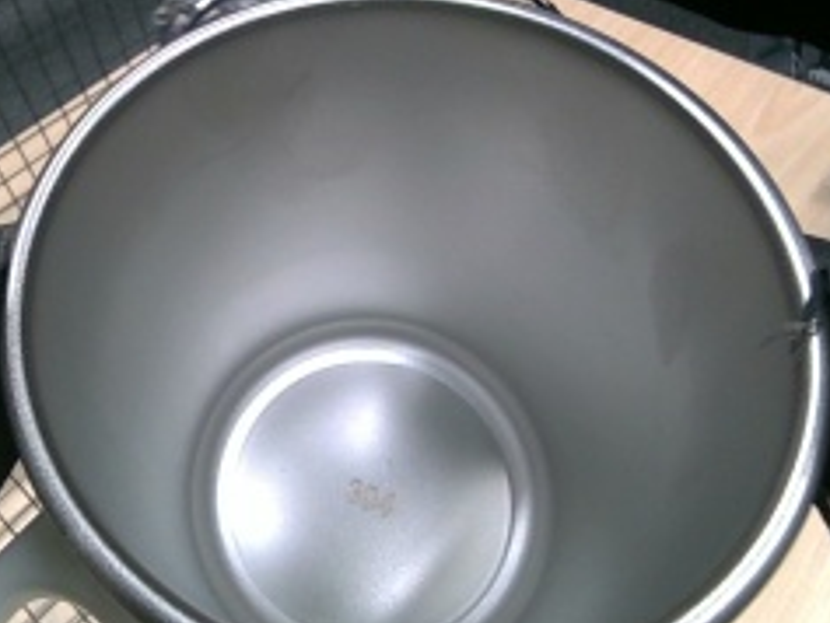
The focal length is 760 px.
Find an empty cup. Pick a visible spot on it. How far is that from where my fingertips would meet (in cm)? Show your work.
Where the fingertips would meet: at (390, 271), depth: about 11.4 cm
Empty cup: at (407, 236), depth: about 12.0 cm
Forward = object depth - fingertip depth = 12.0 - 11.4 = 0.6 cm
Right of the fingertips: about 0.3 cm
Down from the fingertips: about -0.5 cm
Distance = sqrt(forward^2 + right^2 + down^2) = sqrt(0.6^2 + 0.3^2 + (-0.5)^2) = 0.8 cm
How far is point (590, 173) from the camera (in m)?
0.102
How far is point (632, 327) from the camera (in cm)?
9.9
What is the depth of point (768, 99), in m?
0.450
